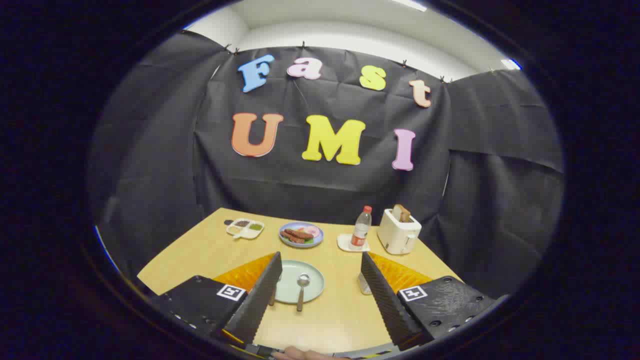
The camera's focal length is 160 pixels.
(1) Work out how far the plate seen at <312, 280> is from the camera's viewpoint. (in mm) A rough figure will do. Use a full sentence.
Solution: In this image, the depth of the plate seen at <312, 280> is roughly 419 mm.
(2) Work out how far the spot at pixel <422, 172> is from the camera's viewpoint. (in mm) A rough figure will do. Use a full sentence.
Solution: In this image, the depth of the spot at pixel <422, 172> is roughly 941 mm.
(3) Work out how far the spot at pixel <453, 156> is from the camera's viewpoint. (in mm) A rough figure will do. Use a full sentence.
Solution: In this image, the depth of the spot at pixel <453, 156> is roughly 857 mm.
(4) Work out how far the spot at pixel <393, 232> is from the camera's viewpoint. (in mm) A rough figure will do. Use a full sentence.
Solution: In this image, the depth of the spot at pixel <393, 232> is roughly 604 mm.
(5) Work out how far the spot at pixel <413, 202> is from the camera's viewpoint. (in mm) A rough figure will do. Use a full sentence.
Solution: In this image, the depth of the spot at pixel <413, 202> is roughly 983 mm.
